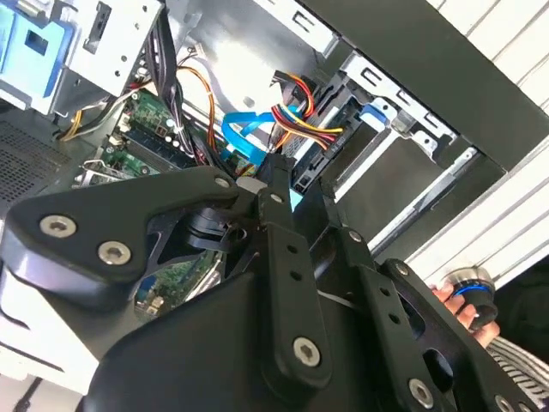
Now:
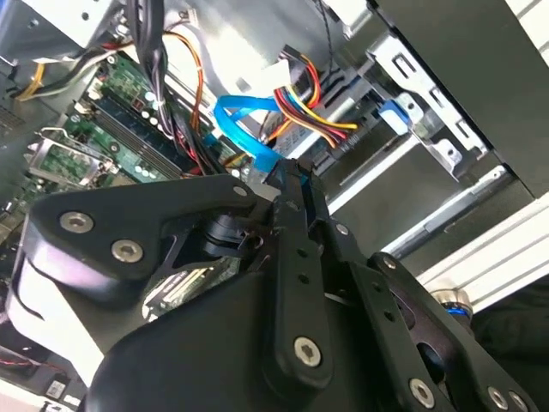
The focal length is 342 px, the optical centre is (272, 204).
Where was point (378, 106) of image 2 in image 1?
[359, 111]
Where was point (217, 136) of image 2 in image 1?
[231, 150]
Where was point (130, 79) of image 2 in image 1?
[153, 110]
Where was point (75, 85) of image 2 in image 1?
[107, 121]
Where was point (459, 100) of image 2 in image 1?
[421, 99]
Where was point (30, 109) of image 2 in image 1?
[73, 147]
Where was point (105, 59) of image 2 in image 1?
[130, 96]
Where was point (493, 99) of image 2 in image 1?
[450, 94]
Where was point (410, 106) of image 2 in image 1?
[385, 107]
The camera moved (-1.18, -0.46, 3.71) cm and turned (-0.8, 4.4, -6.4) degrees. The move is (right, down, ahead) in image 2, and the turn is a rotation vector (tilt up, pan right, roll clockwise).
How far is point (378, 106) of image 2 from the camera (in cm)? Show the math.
Same point in image 1: (359, 111)
Lens distortion: small
Corrected for the turn = (359, 111) rotated by (0.8, -4.4, 6.4) degrees = (342, 116)
Parallax in x = 342 - 378 = -36 px
Pixels from centre = 342 - 272 = 70 px
Depth = (focal length * move right - pixels from centre * move ahead) / parallax = (342 * (-1.18) - 70 * 3.71) / (-36) = (-403.56 - 259.7) / (-36) = -663.26 / (-36) = 18.4 cm
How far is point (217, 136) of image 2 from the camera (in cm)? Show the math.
Same point in image 1: (231, 150)
Lens distortion: small
Corrected for the turn = (231, 150) rotated by (0.8, -4.4, 6.4) degrees = (211, 139)
Parallax in x = 211 - 217 = -6 px, too small to triangulate
Depth ≈ 28.8 cm
